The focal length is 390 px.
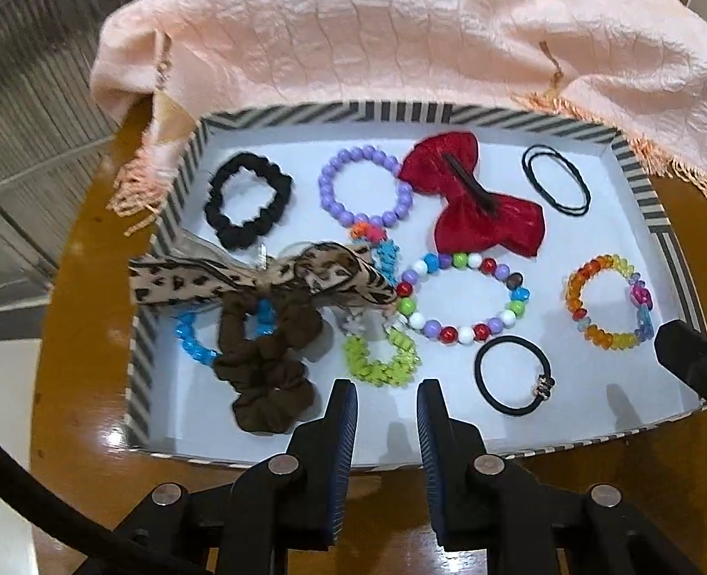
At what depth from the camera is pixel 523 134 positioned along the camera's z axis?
25.8 centimetres

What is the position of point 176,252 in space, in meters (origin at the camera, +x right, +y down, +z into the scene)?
(-0.110, -0.022, 0.219)

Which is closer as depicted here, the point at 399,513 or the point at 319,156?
the point at 399,513

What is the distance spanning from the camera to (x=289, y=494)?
72mm

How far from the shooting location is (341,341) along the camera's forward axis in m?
0.207

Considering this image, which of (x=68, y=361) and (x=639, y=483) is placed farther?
(x=68, y=361)

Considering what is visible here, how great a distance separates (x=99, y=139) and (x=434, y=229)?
80.9 cm

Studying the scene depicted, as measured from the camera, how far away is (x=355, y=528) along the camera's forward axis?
0.166m

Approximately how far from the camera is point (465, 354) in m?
0.201

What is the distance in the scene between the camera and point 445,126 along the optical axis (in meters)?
0.259

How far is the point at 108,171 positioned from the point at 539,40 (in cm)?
41.7

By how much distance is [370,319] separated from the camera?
211 millimetres

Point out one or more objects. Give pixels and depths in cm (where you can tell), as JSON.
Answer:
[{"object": "purple bracelet", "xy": [367, 183]}, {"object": "brown scrunchie", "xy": [270, 374], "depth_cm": 18.6}, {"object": "striped tray", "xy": [674, 255], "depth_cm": 19.1}, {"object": "red bow", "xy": [473, 202], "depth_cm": 22.6}, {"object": "peach fringed cloth", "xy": [420, 17], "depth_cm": 24.0}, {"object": "green bracelet", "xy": [380, 358]}]

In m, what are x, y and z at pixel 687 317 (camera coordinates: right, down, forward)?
(0.213, 0.019, 0.177)

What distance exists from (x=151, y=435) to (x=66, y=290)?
156 mm

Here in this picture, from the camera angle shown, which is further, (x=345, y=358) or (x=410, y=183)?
(x=410, y=183)

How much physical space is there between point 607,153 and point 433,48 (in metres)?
0.172

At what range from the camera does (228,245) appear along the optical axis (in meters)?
0.227
